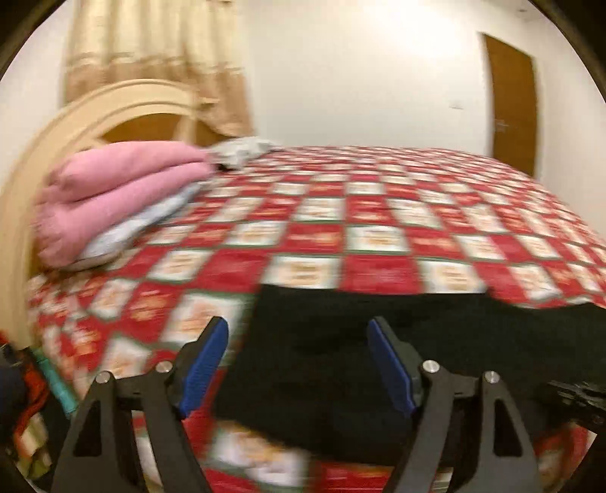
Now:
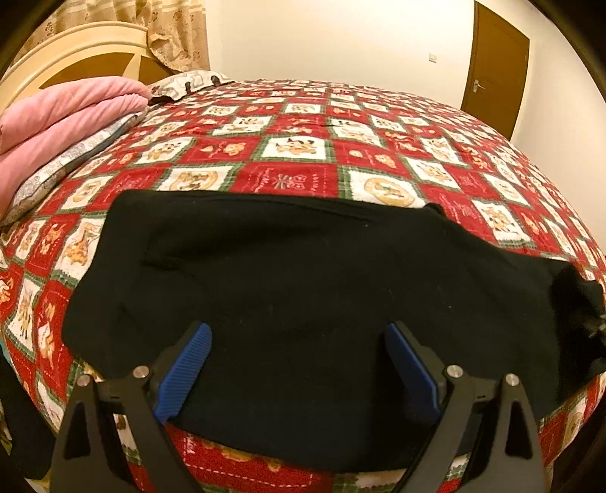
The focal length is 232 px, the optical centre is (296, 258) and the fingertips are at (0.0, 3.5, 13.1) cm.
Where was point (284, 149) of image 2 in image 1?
[368, 241]
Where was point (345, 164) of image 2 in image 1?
[418, 254]
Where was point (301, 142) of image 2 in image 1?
[378, 232]
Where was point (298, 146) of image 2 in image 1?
[378, 236]
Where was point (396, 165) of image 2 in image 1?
[454, 247]
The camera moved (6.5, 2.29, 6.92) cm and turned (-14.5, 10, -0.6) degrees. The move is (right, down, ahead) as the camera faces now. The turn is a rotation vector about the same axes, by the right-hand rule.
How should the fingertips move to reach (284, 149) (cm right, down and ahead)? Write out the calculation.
Match in image 1: (368, 241)
Lens distortion: too large to triangulate
Depth ~ 25.9 cm
Right of the camera ~ -1.5 cm
Down from the camera ~ -13.2 cm
Offset = (right, down, depth) - fingertips = (-1.5, -13.2, 25.9) - (0.0, 3.5, 13.1) = (-1.5, -16.7, 12.8) cm
Between the fingers? no
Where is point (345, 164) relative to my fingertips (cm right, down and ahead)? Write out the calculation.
Match in image 1: (418, 254)
Lens distortion: too large to triangulate
Depth ~ 23.7 cm
Right of the camera ~ 5.4 cm
Down from the camera ~ -10.4 cm
Offset = (right, down, depth) - fingertips = (5.4, -10.4, 23.7) - (0.0, 3.5, 13.1) = (5.4, -13.9, 10.6) cm
Between the fingers? no
